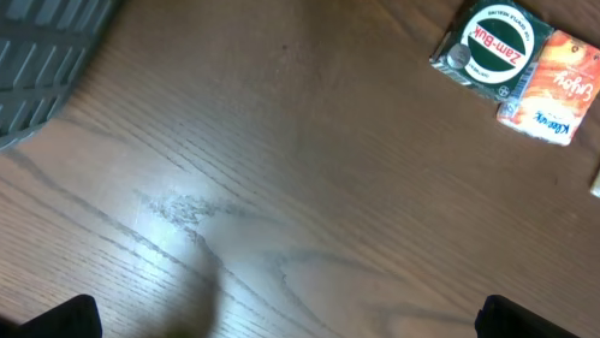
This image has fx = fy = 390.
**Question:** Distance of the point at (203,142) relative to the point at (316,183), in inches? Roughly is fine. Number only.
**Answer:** 4

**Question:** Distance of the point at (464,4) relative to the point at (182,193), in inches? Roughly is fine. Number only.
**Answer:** 11

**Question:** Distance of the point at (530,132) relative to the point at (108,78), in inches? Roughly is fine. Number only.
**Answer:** 13

